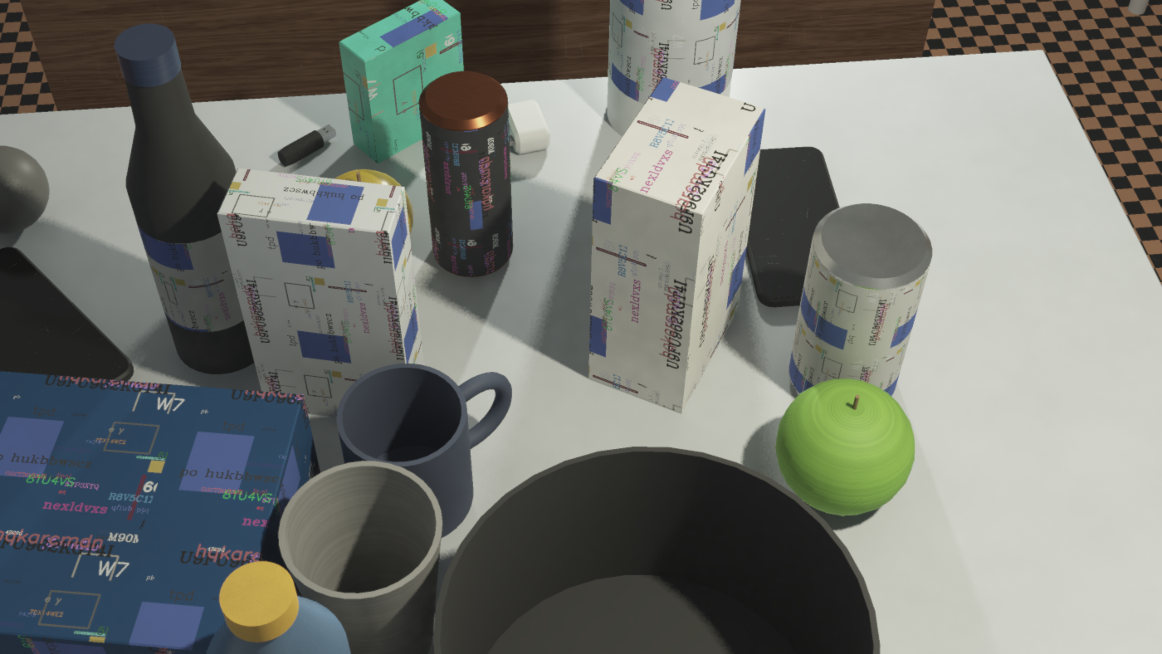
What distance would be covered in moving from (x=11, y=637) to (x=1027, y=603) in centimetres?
52.2

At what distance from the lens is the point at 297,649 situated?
1.971 ft

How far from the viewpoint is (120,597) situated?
682 mm

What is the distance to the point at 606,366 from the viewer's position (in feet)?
2.872

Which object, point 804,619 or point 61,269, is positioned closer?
point 804,619

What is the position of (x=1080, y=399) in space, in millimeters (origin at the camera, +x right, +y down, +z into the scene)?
(305, 44, 886)

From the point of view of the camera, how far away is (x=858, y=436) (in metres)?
0.781

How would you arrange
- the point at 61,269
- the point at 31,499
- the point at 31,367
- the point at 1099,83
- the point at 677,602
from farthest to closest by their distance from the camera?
the point at 1099,83 > the point at 61,269 > the point at 31,367 > the point at 677,602 > the point at 31,499

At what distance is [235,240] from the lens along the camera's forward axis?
764mm

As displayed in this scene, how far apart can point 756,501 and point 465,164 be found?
0.283 m

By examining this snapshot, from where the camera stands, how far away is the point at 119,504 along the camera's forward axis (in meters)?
0.716

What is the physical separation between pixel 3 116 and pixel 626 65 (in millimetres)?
451

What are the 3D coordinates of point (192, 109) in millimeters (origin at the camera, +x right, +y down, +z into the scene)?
(-207, -116, 772)

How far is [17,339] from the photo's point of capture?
0.898 metres

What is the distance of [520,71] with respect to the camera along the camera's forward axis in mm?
1385

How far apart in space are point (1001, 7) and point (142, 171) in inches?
77.70

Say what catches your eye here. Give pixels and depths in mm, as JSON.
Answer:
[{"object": "mug", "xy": [421, 426], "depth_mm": 838}]

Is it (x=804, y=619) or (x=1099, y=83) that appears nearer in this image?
(x=804, y=619)
